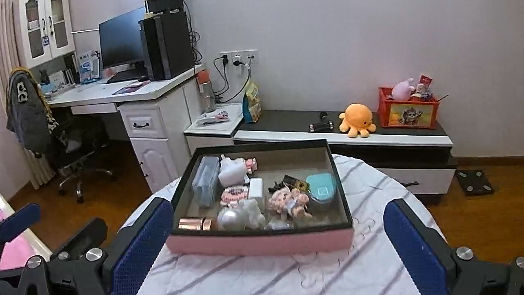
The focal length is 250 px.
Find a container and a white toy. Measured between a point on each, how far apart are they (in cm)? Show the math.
Container: at (327, 230), depth ≈ 31.8 cm
White toy: at (235, 171), depth ≈ 45.6 cm
Offset across the image ≈ 15.8 cm
Depth offset = 45.6 - 31.8 = 13.8 cm
Distance = √(offset across the image² + depth offset²) = √(15.8² + 13.8²) = 21.0 cm
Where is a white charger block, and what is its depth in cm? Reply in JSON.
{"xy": [255, 191], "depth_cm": 41.1}
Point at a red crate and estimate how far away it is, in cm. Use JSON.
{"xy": [391, 112], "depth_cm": 125.9}
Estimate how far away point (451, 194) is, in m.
1.271
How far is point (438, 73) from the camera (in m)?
1.295
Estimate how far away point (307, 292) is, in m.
0.280
